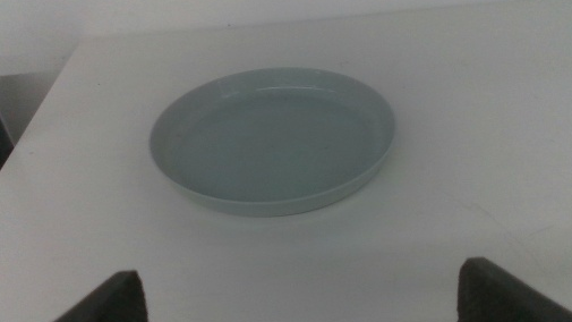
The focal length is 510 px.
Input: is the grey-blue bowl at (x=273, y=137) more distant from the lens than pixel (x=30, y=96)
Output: No
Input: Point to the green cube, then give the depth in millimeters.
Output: No green cube visible
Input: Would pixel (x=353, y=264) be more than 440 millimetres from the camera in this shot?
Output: No
